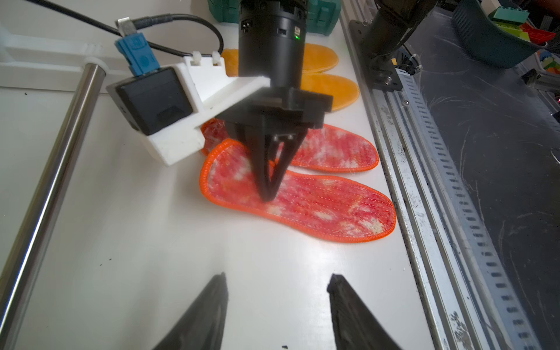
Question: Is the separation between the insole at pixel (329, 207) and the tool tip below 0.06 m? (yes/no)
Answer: No

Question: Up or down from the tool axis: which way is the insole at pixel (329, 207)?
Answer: Down

